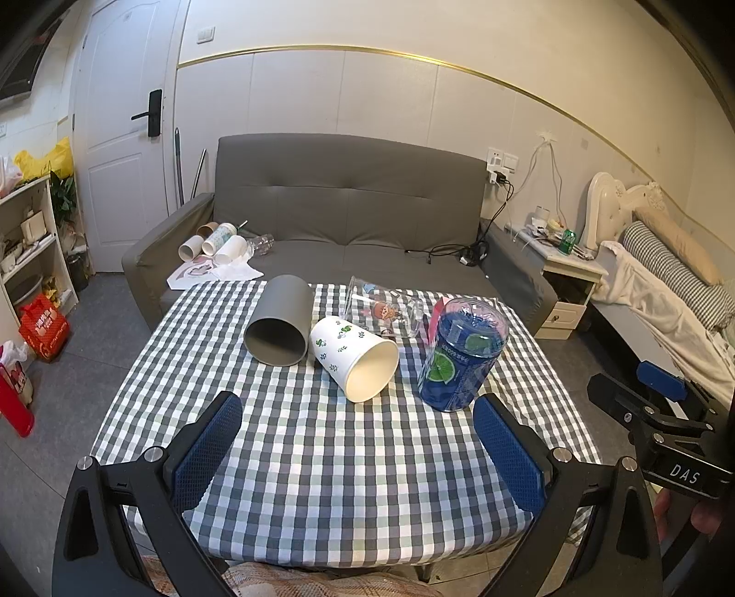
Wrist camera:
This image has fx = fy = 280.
How much is the distance from the blue jar seen at <462, 354> to the white paper cup seen at <354, 358>? Roughly is fine.

10 centimetres

Depth of the blue jar seen at <462, 354> from the viewer? Roughly is fine.

24 centimetres

Can you tell if the white paper cup seen at <354, 358> is closer to the camera than the table seen at <322, 482>? (Y/N)

N

Camera distance of the surface at <534, 106>? Roughly is fine.

88 centimetres

The surface at <562, 267> farther than the surface at <277, 312> by? Roughly is fine.

70 centimetres

At what distance from the camera does the surface at <383, 182> appear? Roughly is fine.

104 centimetres

